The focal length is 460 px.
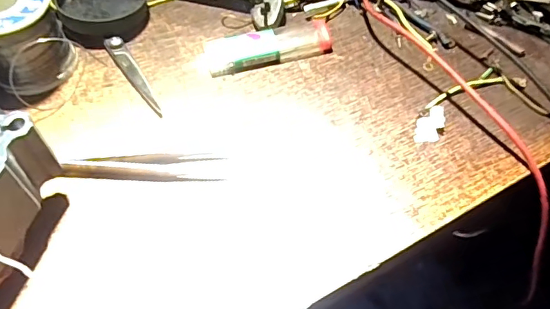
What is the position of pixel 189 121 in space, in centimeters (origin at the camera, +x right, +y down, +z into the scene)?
(-5.1, -2.0, 27.8)

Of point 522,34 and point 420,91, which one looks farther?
point 522,34

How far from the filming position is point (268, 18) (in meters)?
0.311

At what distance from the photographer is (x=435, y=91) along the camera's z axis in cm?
28.6

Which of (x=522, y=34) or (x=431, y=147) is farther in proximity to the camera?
(x=522, y=34)

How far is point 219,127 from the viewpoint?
27.7 cm

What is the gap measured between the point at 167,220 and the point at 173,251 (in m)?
0.018

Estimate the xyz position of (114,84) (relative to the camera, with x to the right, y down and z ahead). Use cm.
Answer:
(-10.2, -4.5, 29.4)

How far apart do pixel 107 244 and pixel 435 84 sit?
0.214 m

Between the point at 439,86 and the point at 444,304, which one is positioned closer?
the point at 439,86

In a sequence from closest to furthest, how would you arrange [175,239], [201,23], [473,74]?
[175,239] → [473,74] → [201,23]

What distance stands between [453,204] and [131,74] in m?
0.205

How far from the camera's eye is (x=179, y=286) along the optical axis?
0.225 metres

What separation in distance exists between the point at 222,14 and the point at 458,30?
16.4cm

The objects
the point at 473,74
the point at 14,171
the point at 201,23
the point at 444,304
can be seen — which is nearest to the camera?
the point at 14,171

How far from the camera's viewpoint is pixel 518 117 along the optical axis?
274mm

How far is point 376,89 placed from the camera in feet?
0.948

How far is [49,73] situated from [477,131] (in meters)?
0.261

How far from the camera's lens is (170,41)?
0.317 meters

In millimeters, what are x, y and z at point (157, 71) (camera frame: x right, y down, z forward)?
(-76, -53, 299)

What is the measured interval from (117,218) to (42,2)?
13.3 cm

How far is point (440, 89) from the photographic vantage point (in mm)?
288

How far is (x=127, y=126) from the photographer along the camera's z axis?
0.883ft
